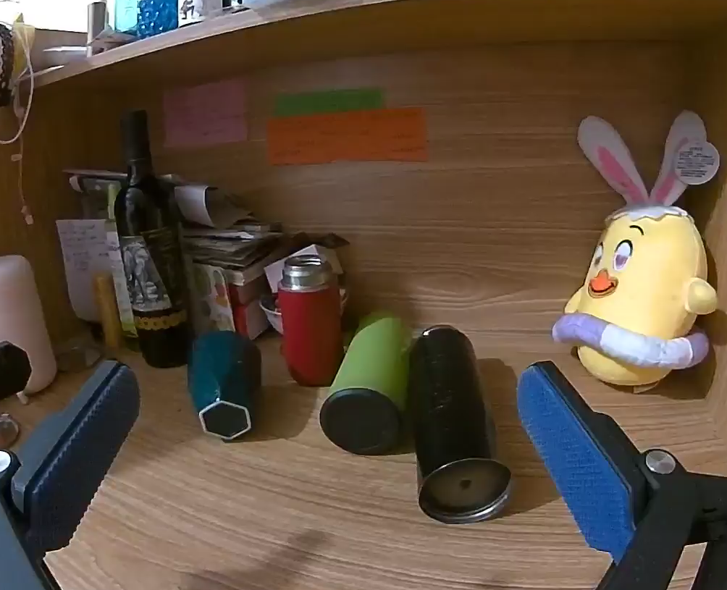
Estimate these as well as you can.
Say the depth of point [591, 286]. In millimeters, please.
402
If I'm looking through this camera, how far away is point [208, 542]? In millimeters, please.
259
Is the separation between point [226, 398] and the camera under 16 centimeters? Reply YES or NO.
NO.
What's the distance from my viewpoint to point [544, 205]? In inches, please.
19.0
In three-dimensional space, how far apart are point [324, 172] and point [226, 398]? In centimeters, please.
31.8
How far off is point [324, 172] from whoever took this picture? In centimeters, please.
54.8
